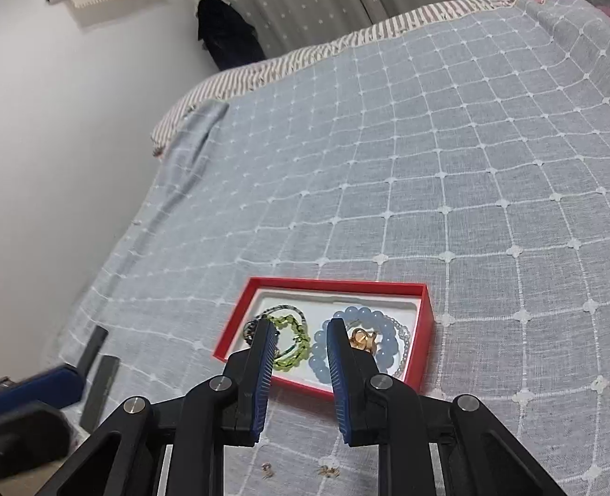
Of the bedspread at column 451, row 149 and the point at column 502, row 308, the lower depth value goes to the point at column 502, row 308.
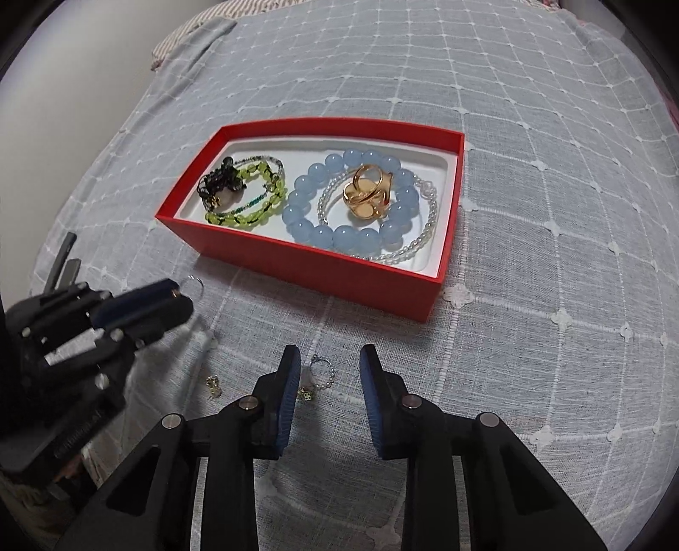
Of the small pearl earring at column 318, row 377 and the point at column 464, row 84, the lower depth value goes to the small pearl earring at column 318, row 377.
